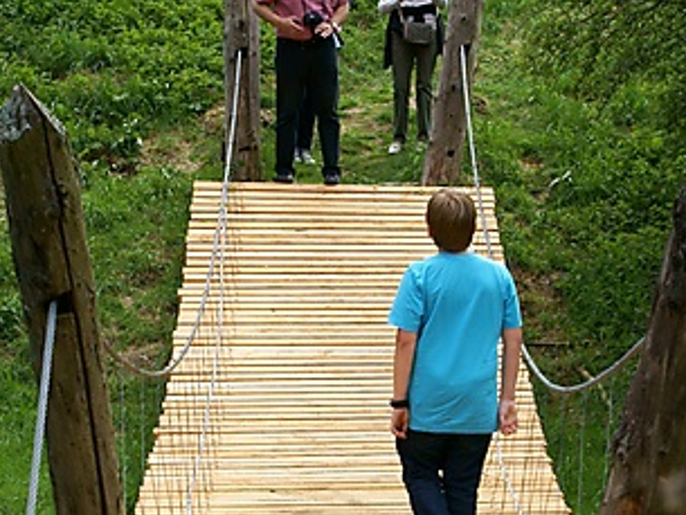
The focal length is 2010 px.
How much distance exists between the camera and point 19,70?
1499 cm

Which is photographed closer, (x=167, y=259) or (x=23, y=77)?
(x=167, y=259)

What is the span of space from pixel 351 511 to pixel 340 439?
923mm

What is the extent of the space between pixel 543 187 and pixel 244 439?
5.49m

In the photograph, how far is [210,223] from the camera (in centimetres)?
1133

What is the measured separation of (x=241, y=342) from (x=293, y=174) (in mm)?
2605

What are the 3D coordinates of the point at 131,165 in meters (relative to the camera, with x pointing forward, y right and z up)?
(13.93, -1.46, 0.64)

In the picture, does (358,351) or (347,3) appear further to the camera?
(347,3)

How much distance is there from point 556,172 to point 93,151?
10.6 ft

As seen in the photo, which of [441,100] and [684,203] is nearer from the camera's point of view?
[684,203]

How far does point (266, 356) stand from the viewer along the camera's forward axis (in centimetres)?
975

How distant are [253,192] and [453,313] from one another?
539cm

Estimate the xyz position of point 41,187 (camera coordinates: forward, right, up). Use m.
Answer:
(5.33, -0.80, 0.18)

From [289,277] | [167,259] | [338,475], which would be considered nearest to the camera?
[338,475]

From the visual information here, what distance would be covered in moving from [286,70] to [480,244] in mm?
1767

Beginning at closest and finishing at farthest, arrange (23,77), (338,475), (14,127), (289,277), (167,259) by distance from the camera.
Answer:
(14,127) → (338,475) → (289,277) → (167,259) → (23,77)

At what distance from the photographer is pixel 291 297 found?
34.1 feet

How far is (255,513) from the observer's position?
311 inches

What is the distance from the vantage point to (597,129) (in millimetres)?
14630

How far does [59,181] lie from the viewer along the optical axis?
536 centimetres

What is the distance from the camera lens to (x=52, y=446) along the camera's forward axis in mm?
5686

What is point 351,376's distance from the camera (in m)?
9.52

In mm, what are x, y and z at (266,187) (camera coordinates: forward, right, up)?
(11676, -442, 403)
